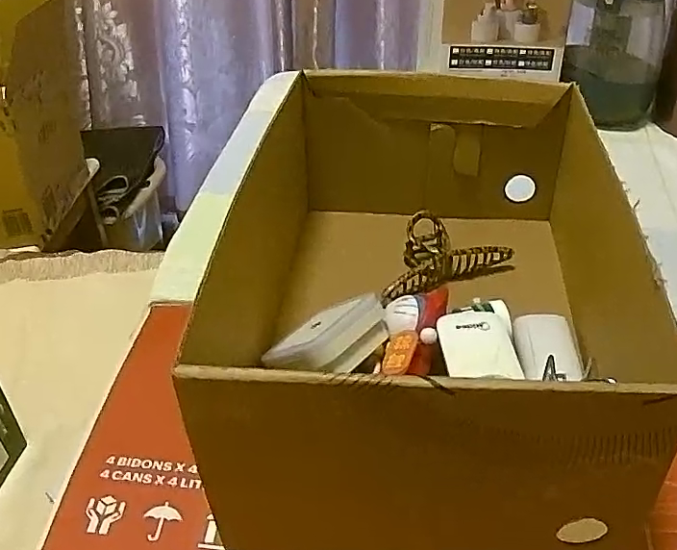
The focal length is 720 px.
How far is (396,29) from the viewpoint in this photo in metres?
1.607

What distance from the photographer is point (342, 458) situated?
0.292 meters

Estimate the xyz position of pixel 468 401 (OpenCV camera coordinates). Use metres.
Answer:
(0.049, 0.048, 0.266)

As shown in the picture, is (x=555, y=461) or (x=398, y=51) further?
(x=398, y=51)

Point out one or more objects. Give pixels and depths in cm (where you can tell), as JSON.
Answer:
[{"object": "dark glass jar", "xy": [615, 47]}, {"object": "white flat case", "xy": [327, 340], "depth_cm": 39.8}, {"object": "small red-and-white toy", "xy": [413, 331], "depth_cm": 42.4}, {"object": "white charger", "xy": [476, 345], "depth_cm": 40.3}, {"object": "white carton", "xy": [500, 9], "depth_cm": 66.6}, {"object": "open brown cardboard box", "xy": [438, 465], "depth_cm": 28.9}]

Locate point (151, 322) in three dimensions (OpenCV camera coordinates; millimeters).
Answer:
(-137, 31, 513)

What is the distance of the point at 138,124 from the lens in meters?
1.879

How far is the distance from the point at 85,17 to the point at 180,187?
541 millimetres

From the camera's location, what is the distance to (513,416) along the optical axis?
0.881 feet

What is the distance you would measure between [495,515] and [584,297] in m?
0.195

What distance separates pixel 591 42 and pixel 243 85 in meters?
1.208

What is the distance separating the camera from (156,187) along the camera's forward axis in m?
1.735

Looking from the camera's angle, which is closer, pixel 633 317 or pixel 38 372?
pixel 633 317

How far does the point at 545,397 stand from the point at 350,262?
11.81 inches

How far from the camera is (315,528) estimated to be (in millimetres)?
324

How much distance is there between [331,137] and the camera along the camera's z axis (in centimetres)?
56.7

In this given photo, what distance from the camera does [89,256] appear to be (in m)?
1.072

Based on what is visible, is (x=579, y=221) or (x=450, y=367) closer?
(x=450, y=367)
